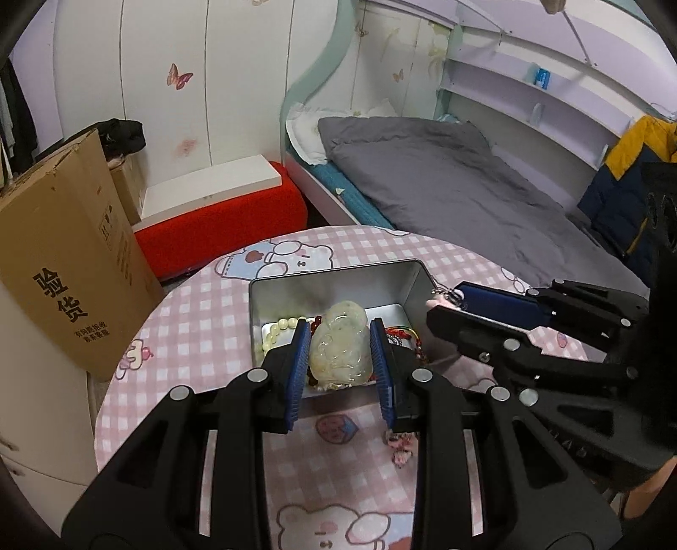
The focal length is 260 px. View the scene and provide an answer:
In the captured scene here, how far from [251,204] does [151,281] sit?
1.728 ft

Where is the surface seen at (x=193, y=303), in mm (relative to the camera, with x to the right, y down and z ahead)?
(-151, 44, 237)

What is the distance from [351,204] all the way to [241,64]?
0.84 meters

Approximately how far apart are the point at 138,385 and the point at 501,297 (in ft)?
0.95

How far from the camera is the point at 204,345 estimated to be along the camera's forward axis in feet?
0.69

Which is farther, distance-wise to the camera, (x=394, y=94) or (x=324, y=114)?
(x=394, y=94)

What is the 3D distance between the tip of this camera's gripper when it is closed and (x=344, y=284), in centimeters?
8.6

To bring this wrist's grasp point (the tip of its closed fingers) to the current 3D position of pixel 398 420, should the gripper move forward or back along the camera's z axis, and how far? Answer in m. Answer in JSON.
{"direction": "back", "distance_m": 0.067}

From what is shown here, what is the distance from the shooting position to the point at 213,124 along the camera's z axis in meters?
1.01

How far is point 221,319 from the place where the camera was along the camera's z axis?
0.755 feet

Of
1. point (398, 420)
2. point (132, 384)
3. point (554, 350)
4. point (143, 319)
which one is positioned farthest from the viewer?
point (143, 319)

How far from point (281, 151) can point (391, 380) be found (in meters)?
1.40

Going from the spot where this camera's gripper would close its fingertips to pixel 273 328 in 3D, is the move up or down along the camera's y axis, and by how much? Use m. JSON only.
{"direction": "down", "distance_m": 0.025}

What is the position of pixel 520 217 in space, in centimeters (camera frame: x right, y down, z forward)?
(67.2, -16.2, 79.7)

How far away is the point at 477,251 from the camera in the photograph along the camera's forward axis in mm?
665

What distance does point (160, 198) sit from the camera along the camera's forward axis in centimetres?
91.1

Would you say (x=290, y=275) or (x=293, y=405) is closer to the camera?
(x=293, y=405)

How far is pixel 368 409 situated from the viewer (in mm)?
186

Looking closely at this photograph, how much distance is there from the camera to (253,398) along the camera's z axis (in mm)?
67

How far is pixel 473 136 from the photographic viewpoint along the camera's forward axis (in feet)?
4.31

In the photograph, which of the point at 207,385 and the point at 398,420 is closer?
the point at 398,420

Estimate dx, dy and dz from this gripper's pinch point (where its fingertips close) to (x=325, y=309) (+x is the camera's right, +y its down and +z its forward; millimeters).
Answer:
(-13, 9, 105)

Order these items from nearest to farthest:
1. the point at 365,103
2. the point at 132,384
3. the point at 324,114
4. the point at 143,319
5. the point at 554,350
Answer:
the point at 132,384 → the point at 554,350 → the point at 143,319 → the point at 324,114 → the point at 365,103

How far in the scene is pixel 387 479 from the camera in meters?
0.14

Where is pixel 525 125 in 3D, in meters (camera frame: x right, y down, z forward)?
(1.084, -0.795, 1.085)

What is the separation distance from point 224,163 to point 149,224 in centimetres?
50.1

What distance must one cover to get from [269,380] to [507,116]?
5.857 ft
